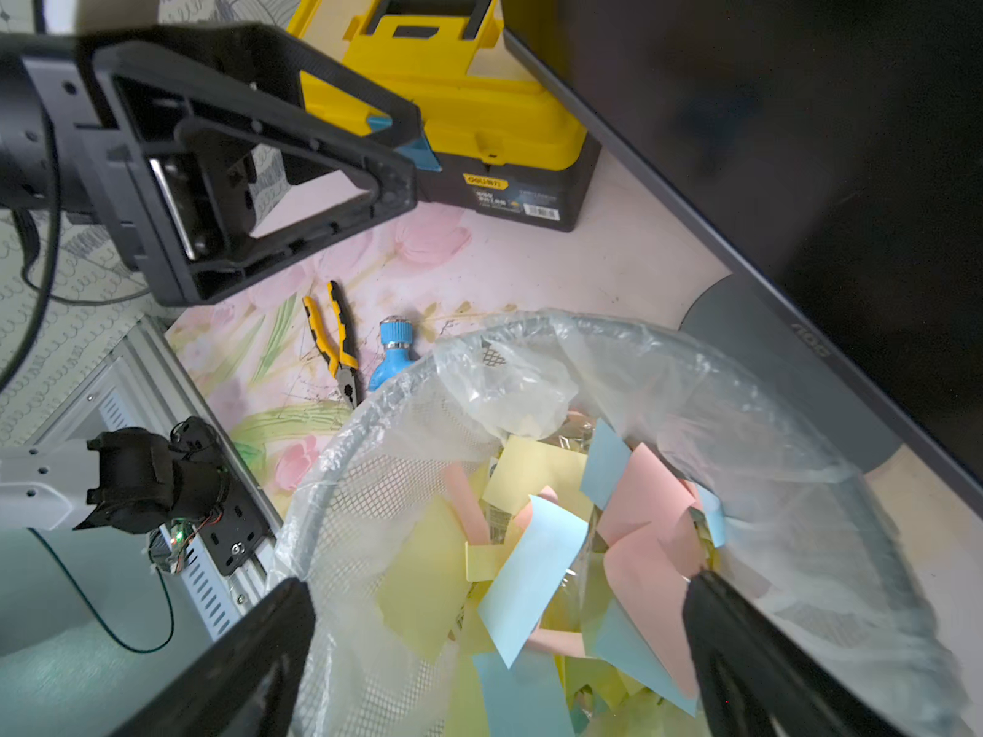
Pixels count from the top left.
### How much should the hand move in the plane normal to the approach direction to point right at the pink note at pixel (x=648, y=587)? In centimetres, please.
Right 9.0cm / down 13.2cm

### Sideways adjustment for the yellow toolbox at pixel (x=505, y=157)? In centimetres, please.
Right 0.8cm

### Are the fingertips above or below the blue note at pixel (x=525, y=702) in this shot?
Above

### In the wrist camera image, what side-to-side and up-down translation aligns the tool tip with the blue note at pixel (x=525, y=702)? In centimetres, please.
Right 1.5cm / down 15.1cm

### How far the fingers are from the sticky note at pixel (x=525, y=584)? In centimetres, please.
15.2cm

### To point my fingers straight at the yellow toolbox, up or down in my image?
Up

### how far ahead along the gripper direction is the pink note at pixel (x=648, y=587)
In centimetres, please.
10.0cm

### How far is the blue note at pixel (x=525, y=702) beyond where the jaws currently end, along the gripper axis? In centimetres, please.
5.3cm

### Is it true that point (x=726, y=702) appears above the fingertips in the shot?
No

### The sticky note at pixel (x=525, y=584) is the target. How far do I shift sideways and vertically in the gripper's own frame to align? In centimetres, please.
Right 1.7cm / down 12.0cm

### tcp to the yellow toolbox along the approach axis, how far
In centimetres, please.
36.3cm

